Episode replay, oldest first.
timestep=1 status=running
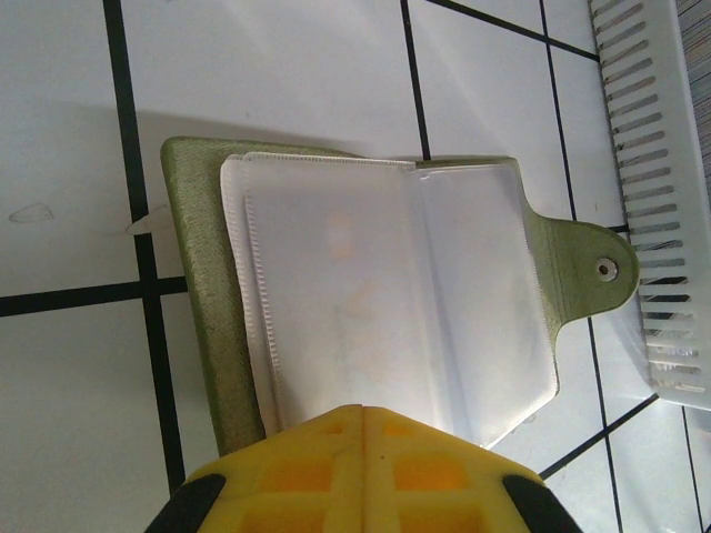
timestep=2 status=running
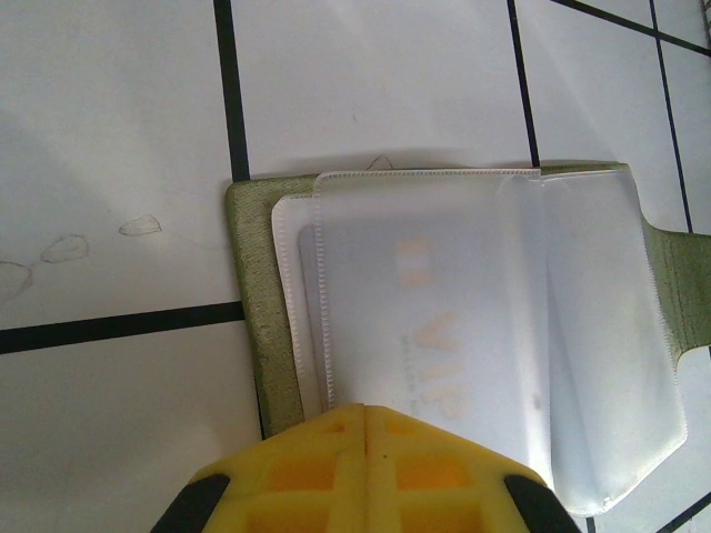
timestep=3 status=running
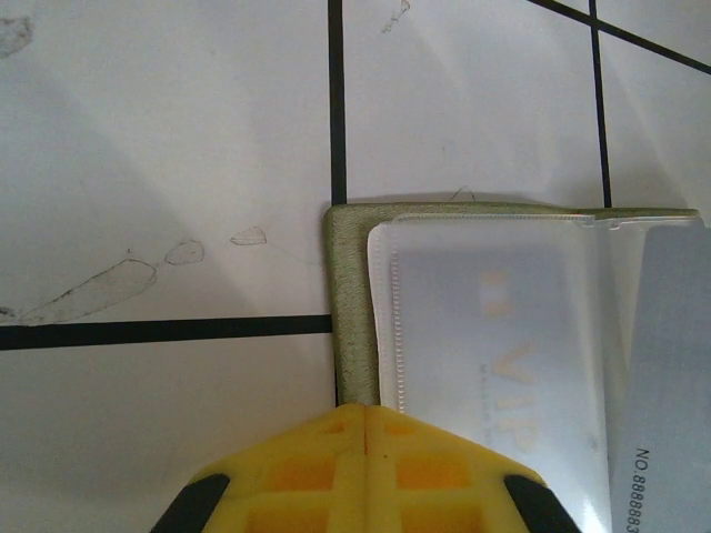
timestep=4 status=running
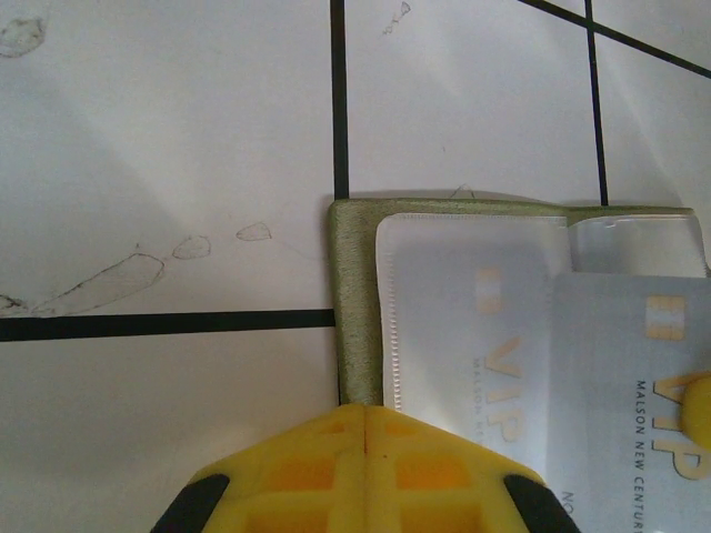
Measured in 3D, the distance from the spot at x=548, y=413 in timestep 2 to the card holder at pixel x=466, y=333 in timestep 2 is 37 millimeters.
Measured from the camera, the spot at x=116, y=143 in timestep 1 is 101 millimeters away.
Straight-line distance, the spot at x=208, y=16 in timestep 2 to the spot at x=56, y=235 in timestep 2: 56 millimeters.
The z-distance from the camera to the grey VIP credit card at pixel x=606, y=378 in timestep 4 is 112 millimeters.
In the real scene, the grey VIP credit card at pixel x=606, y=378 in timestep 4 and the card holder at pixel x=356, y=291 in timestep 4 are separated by 70 millimeters, point to point.
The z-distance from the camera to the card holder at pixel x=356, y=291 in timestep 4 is 98 millimeters.
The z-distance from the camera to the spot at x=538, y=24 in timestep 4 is 141 millimeters.
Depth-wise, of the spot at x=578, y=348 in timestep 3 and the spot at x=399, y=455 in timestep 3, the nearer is the spot at x=399, y=455 in timestep 3.
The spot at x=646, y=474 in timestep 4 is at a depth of 106 millimeters.
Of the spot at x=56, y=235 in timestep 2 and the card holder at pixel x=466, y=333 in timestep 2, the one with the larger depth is the card holder at pixel x=466, y=333 in timestep 2.
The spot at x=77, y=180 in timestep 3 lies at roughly 78 millimeters from the camera.
